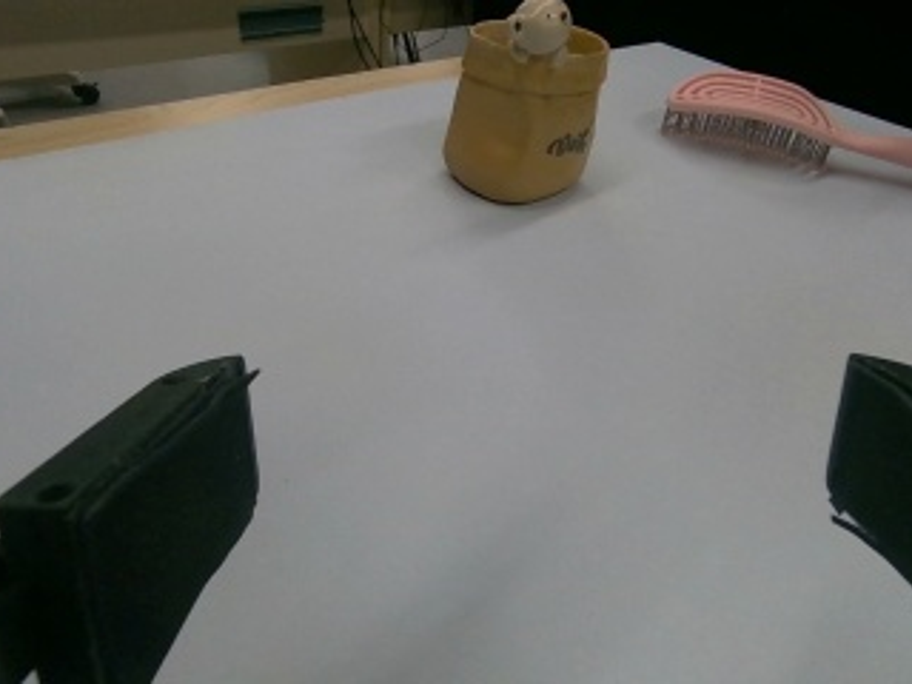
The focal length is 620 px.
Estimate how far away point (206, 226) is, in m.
0.291
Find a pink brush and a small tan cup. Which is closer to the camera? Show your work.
Pink brush: at (745, 109), depth ≈ 41.6 cm
Small tan cup: at (522, 112), depth ≈ 30.6 cm
Compare the depths: 30.6 < 41.6
Answer: small tan cup
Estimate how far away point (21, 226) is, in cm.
27.4
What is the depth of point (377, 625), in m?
0.156
